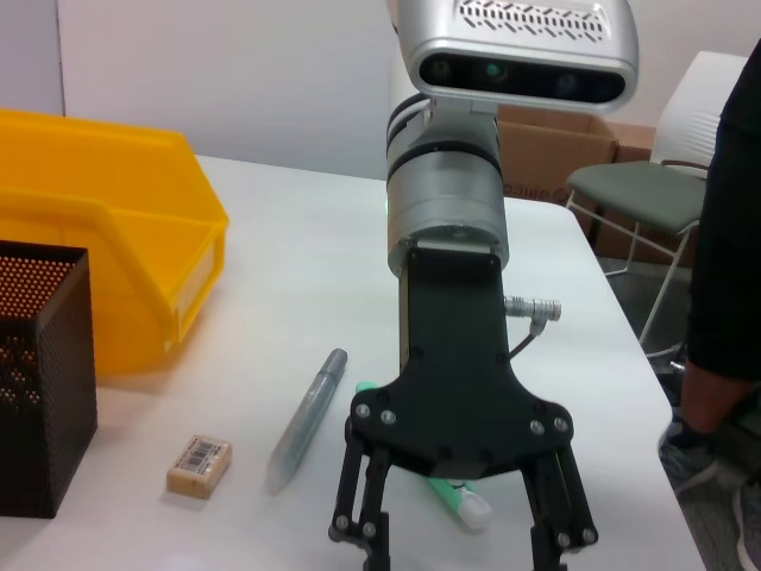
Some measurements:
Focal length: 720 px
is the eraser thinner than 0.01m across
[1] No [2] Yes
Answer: [1]
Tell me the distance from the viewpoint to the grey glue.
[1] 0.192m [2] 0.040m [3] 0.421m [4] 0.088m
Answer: [3]
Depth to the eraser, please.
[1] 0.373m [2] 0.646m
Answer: [1]
